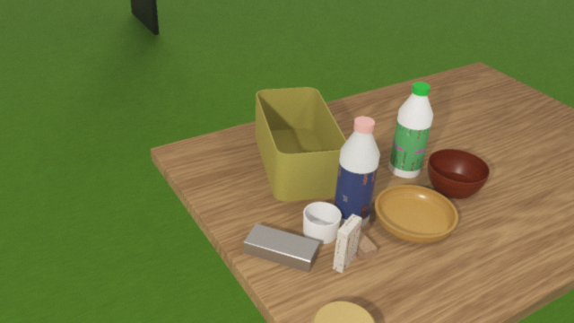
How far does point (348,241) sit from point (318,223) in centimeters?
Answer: 12
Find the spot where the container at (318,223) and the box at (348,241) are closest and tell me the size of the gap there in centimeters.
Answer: 3
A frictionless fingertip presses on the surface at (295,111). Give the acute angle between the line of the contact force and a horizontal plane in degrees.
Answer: 0
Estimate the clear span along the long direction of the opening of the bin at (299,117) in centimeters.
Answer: 23
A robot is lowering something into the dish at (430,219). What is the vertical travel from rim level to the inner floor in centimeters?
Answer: 2
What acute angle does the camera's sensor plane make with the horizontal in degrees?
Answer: 56
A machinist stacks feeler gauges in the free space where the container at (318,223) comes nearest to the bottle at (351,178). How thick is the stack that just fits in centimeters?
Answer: 1
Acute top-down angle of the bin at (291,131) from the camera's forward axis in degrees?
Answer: 14
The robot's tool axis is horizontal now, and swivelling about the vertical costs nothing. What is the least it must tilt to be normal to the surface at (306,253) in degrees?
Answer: 90
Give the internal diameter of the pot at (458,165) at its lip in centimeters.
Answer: 10
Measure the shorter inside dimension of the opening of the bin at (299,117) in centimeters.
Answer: 12
